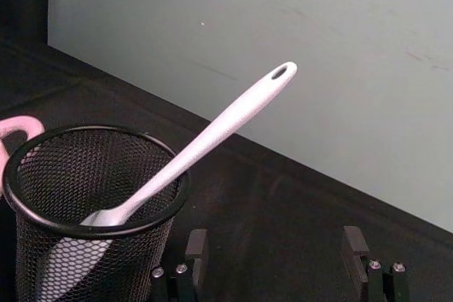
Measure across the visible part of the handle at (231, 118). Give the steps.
Physical size ≈ 12.8 cm
Edges: (120, 214), (295, 64)
Apparent size = √((295 - 120)² + (214 - 64)²) = 230 px
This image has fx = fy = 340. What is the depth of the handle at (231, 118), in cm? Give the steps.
Depth = focal length · physical size / apparent size = 340 · 12.8 / 230 = 18.9 cm
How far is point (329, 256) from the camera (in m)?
0.31
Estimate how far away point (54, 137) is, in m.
0.18
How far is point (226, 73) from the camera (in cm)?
77.2
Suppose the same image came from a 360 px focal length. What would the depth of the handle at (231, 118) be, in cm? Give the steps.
Depth = focal length · physical size / apparent size = 360 · 12.8 / 230 = 20.0 cm
